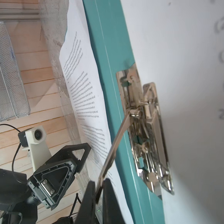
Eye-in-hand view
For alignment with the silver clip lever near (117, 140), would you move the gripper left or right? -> right
